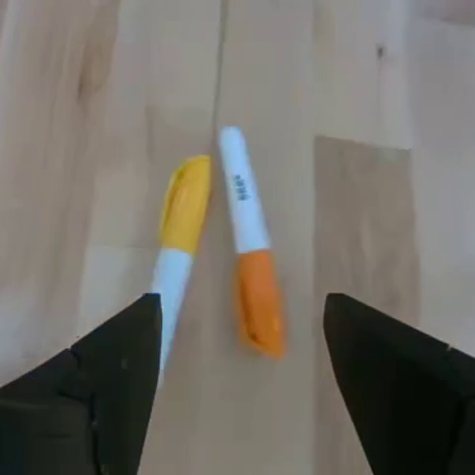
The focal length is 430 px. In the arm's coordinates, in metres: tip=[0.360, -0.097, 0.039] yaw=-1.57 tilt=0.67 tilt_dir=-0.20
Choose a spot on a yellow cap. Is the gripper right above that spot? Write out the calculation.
Yellow cap: pixel (184, 198)
Spot straight below the gripper: (217, 334)
Error right in the image ≈ -0.014 m
Error up in the image ≈ 0.046 m
Image right, in the arm's axes = (cos(yaw), sin(yaw)) = (cos(-1.57), sin(-1.57)) = (0.001, -1.000)
Image up, in the arm's axes = (-sin(yaw), cos(yaw)) = (1.000, 0.001)
Move = error right × image right + error up × image up = -0.014 × (0.001, -1.000) + 0.046 × (1.000, 0.001) = (0.046, 0.014) m
New position = tip + move = (0.360, -0.097) + (0.046, 0.014) = (0.406, -0.083) m
Distance to move = √(0.046² + 0.014²) = 0.048 m
Lined up (within 0.02 m)? 0.048 ≥ 0.02, so no
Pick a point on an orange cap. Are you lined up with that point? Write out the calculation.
Orange cap: pixel (255, 297)
Spot straight below the gripper: (217, 334)
Error right in the image ≈ 0.012 m
Error up in the image ≈ 0.012 m
Image right, in the arm's axes = (cos(yaw), sin(yaw)) = (cos(-1.57), sin(-1.57)) = (0.001, -1.000)
Image up, in the arm's axes = (-sin(yaw), cos(yaw)) = (1.000, 0.001)
Move = error right × image right + error up × image up = 0.012 × (0.001, -1.000) + 0.012 × (1.000, 0.001) = (0.012, -0.012) m
New position = tip + move = (0.360, -0.097) + (0.012, -0.012) = (0.372, -0.109) m
Distance to move = √(0.012² + (-0.012)²) = 0.017 m
Lined up (within 0.02 m)? 0.017 < 0.02, so yes
